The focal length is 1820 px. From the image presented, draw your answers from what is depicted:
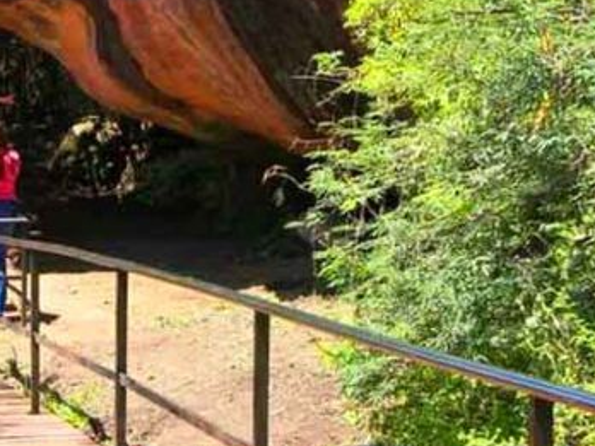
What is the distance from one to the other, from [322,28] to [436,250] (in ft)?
22.8

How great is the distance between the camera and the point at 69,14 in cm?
1802

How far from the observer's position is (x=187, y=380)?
503 inches

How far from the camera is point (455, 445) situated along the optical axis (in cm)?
900

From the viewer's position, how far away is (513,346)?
832 centimetres

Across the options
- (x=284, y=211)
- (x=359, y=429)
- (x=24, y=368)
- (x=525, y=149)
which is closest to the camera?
(x=525, y=149)

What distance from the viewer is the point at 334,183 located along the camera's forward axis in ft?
30.7

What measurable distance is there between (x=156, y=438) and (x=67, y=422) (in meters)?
2.13

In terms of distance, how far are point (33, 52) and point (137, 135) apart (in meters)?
1.89

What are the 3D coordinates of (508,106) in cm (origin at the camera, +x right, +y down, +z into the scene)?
(92, -51, 815)

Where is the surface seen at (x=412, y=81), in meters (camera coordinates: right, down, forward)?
(0.53, -0.66, 8.61)

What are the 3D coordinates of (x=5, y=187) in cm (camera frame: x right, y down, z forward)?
(-224, -27, 1392)

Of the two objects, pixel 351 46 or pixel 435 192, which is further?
pixel 351 46

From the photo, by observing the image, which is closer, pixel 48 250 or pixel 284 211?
pixel 48 250

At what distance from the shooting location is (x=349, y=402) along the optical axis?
9.94 meters

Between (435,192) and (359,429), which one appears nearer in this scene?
(435,192)

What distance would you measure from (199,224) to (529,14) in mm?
15189

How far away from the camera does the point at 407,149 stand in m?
8.96

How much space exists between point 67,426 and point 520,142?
112 inches

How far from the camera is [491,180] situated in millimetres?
8280

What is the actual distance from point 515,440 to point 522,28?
1.87 metres

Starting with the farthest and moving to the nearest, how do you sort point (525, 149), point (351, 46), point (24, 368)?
point (351, 46) > point (24, 368) > point (525, 149)

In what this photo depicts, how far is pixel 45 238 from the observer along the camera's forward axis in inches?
877
